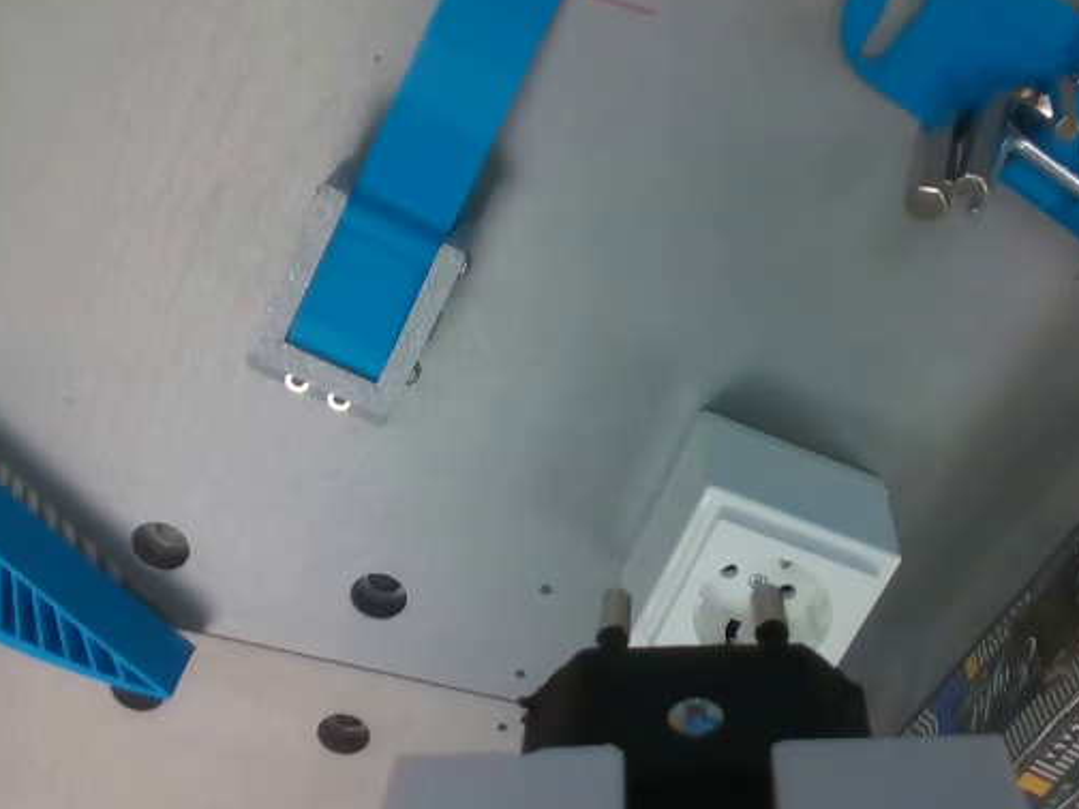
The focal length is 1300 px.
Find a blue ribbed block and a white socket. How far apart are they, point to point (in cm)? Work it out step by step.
Blue ribbed block: at (63, 600), depth ≈ 38.7 cm
White socket: at (761, 553), depth ≈ 35.9 cm
Difference across the image ≈ 20.6 cm
Depth difference = 38.7 − 35.9 = 2.8 cm
Distance = √(difference across the image² + depth difference²) = √(20.6² + 2.8²) = 20.8 cm
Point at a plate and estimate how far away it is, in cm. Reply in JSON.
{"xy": [416, 172], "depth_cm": 32.5}
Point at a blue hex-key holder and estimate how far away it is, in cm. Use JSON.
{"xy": [1050, 108], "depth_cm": 33.7}
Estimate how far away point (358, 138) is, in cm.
35.2
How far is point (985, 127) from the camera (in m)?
0.33
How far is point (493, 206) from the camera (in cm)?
36.1
